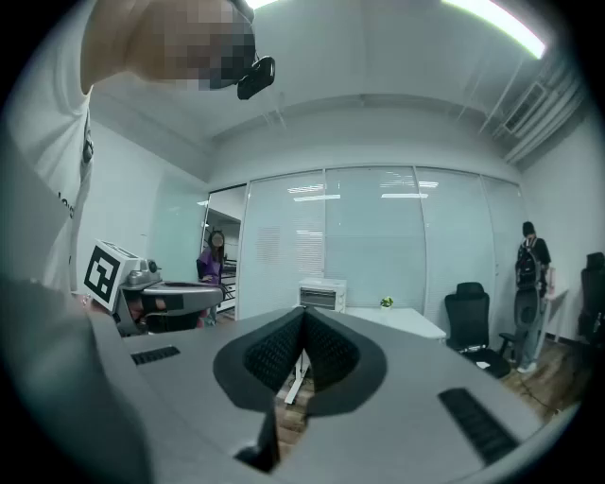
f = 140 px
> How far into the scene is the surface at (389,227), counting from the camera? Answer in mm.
I'd say 1300 mm.
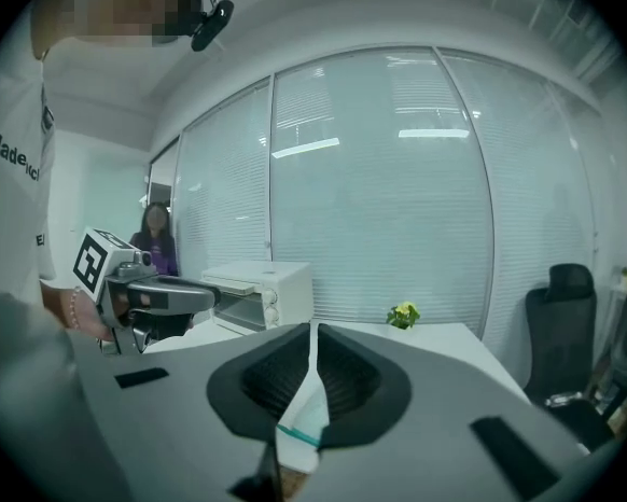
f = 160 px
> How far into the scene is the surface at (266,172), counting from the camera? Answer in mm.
I'd say 798 mm.
